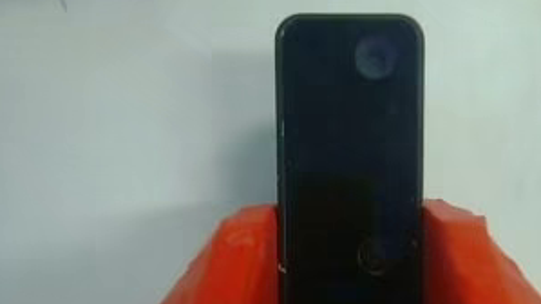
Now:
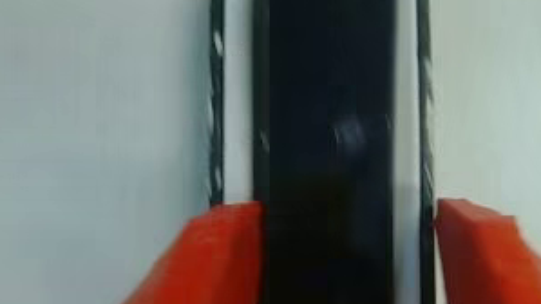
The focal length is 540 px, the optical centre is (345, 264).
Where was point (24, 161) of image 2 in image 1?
out of view
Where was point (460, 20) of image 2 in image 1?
out of view
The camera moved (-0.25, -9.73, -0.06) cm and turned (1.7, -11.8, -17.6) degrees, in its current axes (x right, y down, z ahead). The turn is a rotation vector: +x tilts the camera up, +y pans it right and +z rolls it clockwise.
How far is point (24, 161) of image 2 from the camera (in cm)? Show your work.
Match in image 1: out of view, so can't triangulate
Estimated depth ≈ 13.9 cm
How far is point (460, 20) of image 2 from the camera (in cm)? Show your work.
Match in image 1: out of view, so can't triangulate
Estimated depth ≈ 13.9 cm
